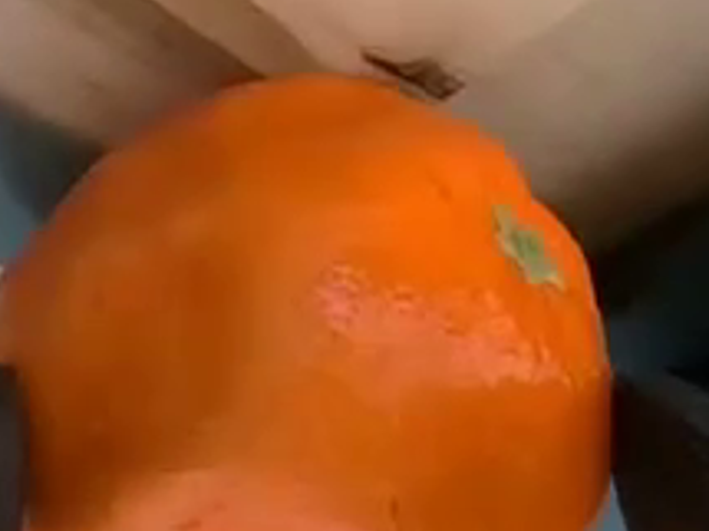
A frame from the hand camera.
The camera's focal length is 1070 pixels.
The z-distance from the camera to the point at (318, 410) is 9 centimetres.
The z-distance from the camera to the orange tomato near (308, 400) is 9 centimetres.
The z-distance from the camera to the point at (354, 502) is 10 centimetres.
